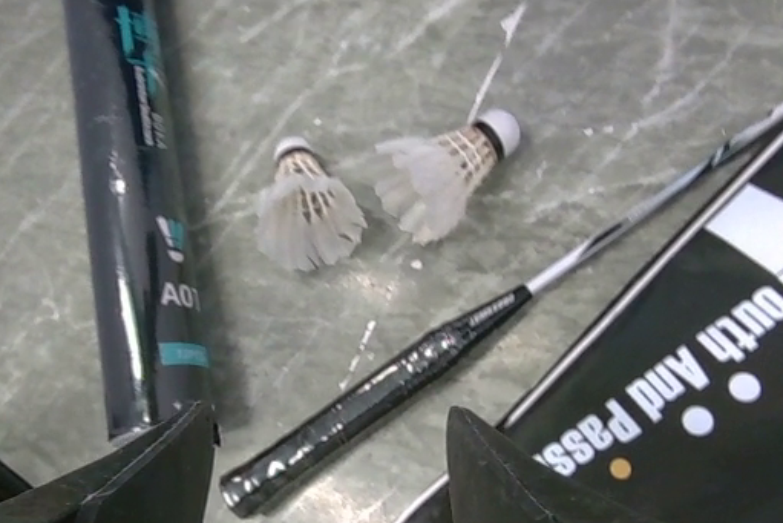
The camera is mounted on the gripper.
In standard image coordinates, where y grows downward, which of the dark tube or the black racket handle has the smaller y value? the dark tube
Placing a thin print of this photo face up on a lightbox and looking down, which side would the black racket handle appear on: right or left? left
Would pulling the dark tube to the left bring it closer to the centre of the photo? no
